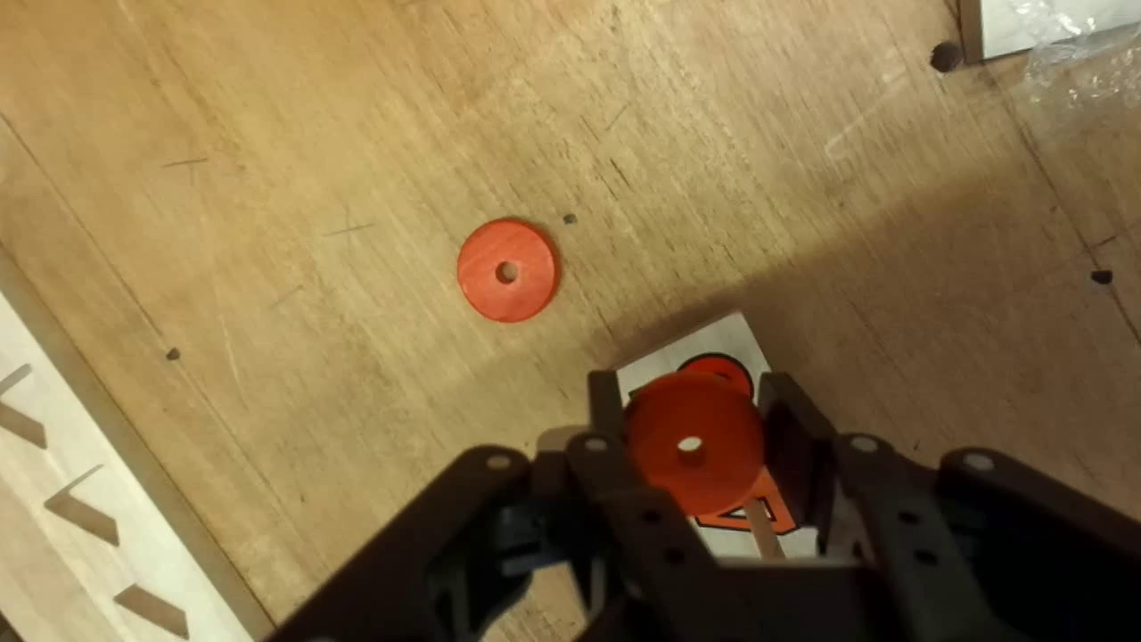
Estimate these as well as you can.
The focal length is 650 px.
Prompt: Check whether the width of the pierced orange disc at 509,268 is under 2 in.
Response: yes

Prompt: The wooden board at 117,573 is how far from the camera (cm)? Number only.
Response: 27.0

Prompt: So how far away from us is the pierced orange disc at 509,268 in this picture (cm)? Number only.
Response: 23.8

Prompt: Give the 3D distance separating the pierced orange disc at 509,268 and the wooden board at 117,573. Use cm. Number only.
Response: 20.8

